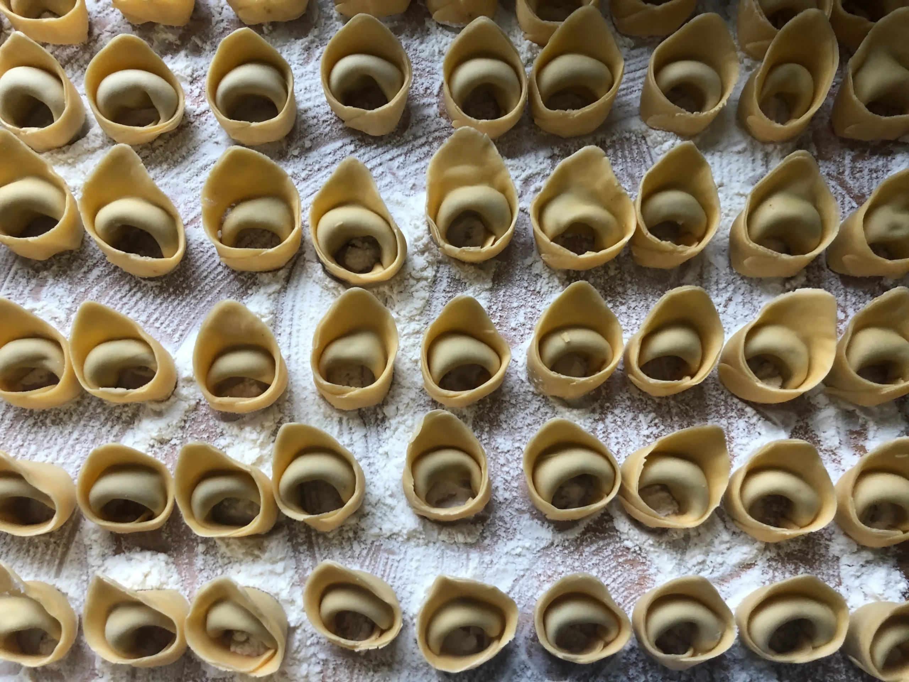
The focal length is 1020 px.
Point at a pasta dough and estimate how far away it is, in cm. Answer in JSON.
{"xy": [790, 79], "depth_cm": 27.3}
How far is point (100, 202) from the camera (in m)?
0.261
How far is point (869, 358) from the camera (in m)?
0.254
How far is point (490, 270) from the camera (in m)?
0.266
